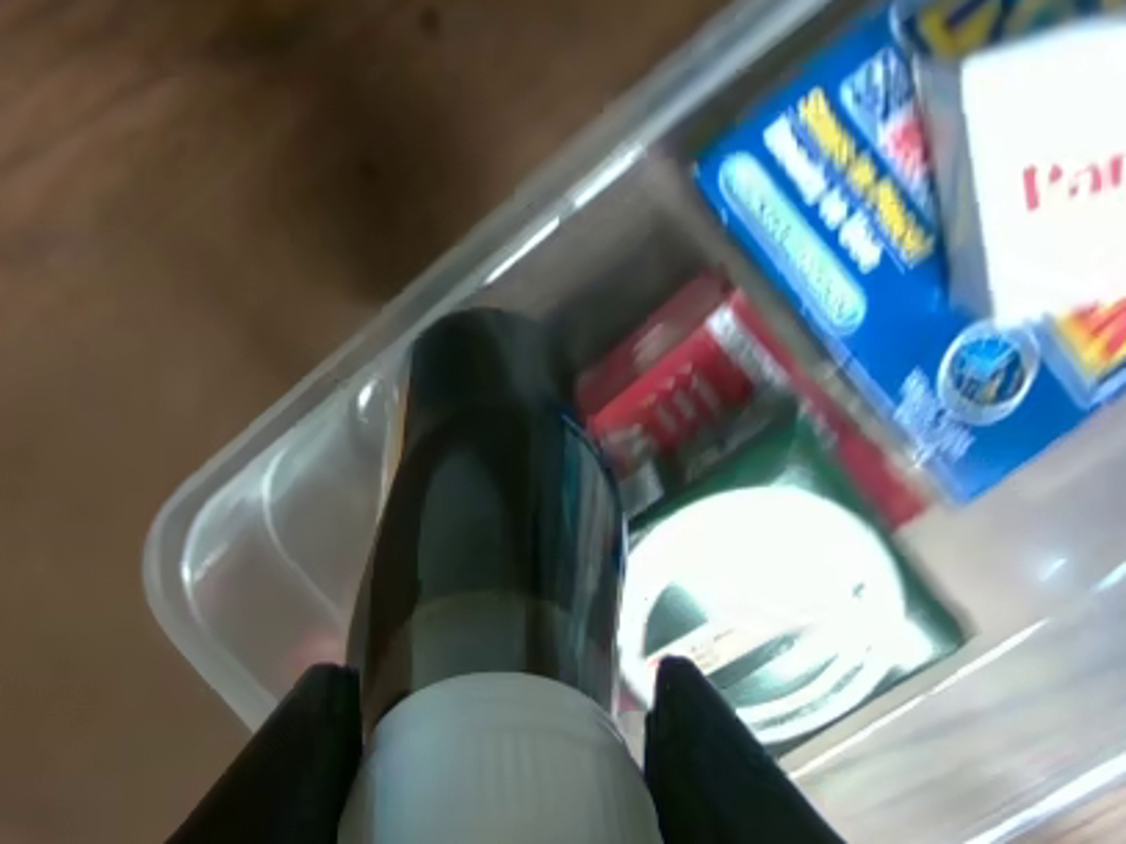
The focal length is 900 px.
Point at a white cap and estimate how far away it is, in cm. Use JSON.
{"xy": [499, 801], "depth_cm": 6.9}
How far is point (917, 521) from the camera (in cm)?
23.5
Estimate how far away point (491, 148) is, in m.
0.221
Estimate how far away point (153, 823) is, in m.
0.279
